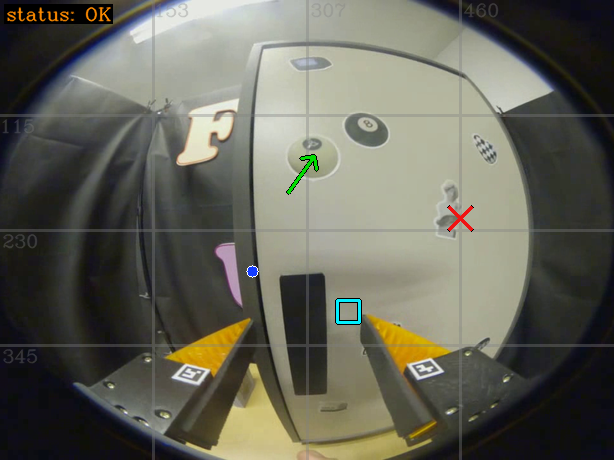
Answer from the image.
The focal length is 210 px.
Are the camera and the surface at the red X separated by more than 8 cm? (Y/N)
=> Y
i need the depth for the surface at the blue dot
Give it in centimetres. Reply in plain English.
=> 17.6 cm from the camera.
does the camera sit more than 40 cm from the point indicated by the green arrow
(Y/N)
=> N
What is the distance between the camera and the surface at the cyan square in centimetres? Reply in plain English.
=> Approximately 18.3 cm.
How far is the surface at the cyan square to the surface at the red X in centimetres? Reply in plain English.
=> It comes to 17.1 cm.
